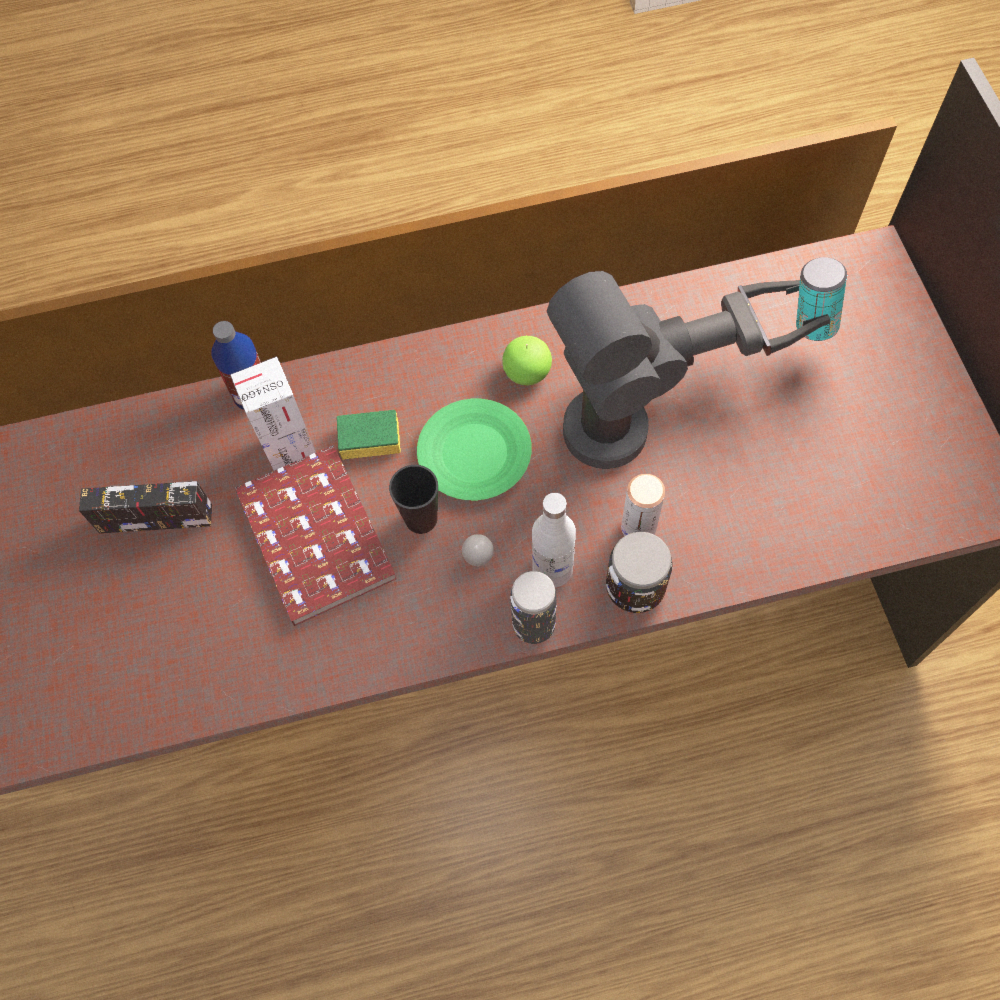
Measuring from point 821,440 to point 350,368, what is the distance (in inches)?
29.84

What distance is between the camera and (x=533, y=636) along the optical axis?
155.7 centimetres

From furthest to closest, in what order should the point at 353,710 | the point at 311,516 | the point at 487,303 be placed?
the point at 353,710
the point at 487,303
the point at 311,516

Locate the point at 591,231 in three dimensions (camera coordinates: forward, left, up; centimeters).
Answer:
(188.9, -15.6, 45.9)

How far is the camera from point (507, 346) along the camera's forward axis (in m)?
1.745

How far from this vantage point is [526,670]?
2.292 metres

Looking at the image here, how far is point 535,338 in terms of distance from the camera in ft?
5.707

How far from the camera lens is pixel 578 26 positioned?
10.057 feet

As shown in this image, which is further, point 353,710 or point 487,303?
point 353,710

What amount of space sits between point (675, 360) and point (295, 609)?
0.662 metres

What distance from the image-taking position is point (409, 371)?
179.6 centimetres

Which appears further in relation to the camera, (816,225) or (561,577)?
(816,225)

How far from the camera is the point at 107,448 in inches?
69.03

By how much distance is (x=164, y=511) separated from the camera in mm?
1632

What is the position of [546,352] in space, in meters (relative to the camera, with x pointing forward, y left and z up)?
(1.732, -0.073, 0.231)

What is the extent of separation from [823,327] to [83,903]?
67.53 inches

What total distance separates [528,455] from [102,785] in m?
1.177
